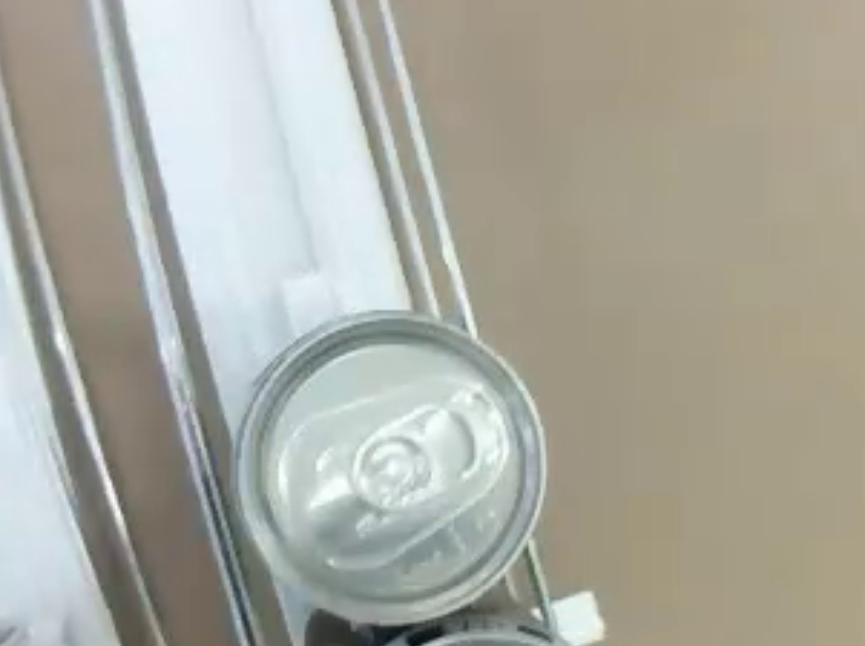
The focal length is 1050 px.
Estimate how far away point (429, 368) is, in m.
0.19
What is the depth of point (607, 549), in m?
0.34
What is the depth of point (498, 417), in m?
0.19
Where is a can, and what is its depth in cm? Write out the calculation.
Pixel: (386, 437)
Edge pixels: (390, 314), (390, 624)
Apparent size = 624 - 314 = 310 px
Actual size ≈ 5.5 cm
Depth = focal length · actual size / apparent size = 1050 · 5.5 / 310 = 18.6 cm
